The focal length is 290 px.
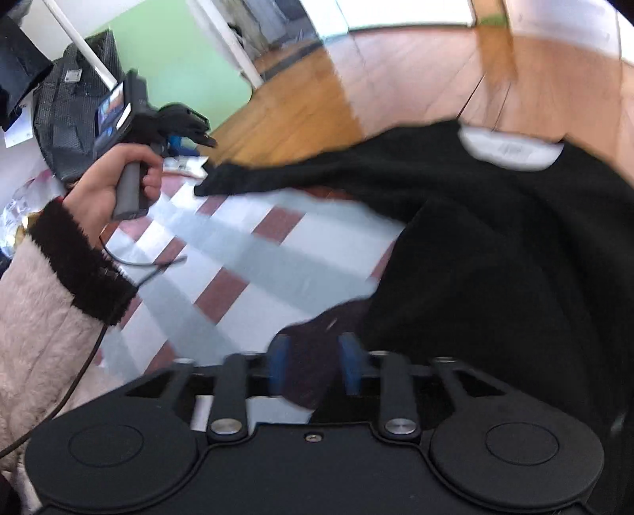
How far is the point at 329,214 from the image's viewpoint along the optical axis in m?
0.40

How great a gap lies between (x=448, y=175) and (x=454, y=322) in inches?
8.36

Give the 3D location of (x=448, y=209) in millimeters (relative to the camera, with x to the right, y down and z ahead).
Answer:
(161, -79, 319)

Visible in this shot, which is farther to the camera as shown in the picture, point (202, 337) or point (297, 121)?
point (297, 121)

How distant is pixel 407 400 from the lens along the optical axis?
6.7cm

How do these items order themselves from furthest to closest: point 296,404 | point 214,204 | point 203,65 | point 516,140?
point 203,65, point 214,204, point 516,140, point 296,404

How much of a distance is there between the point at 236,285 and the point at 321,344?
0.543ft

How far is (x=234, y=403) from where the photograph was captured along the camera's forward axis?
0.07 metres

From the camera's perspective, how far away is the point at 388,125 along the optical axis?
19.40 inches

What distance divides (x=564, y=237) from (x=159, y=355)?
54.6cm

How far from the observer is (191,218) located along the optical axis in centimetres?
56.4

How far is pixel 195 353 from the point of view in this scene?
358 mm

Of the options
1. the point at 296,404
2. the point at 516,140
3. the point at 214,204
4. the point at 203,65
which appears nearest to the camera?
the point at 296,404

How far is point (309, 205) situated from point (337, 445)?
40.2 cm

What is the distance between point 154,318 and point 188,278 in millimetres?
91

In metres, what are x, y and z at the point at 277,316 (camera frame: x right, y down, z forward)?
(-0.041, 0.047, 0.338)

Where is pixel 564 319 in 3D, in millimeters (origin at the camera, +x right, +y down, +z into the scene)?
(236, 41, 198)

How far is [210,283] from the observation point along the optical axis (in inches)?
16.80

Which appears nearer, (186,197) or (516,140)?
(516,140)

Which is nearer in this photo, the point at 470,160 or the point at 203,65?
the point at 470,160

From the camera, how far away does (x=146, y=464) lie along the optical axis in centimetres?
4.0

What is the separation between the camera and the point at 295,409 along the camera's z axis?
25.7 cm

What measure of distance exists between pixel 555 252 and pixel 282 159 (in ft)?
1.71
